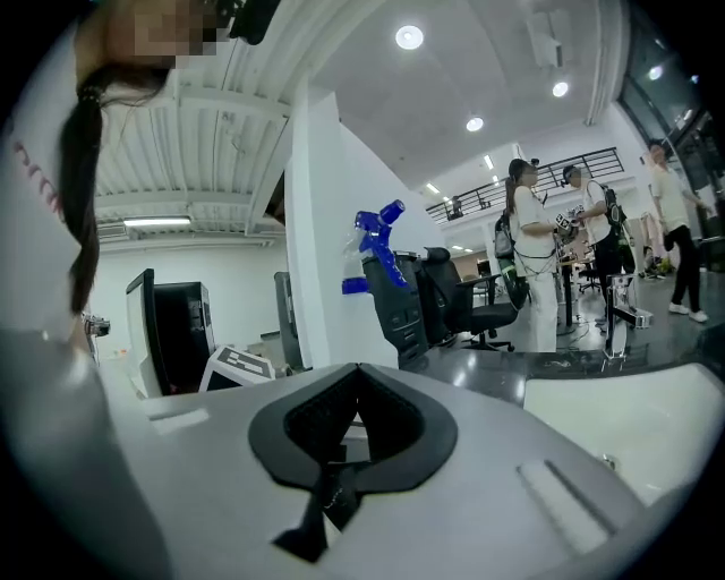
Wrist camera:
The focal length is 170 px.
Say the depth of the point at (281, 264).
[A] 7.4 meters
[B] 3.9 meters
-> [B]
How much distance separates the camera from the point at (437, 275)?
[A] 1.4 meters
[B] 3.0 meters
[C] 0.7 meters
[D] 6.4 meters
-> [A]
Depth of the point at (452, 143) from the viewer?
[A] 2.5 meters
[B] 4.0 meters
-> [B]
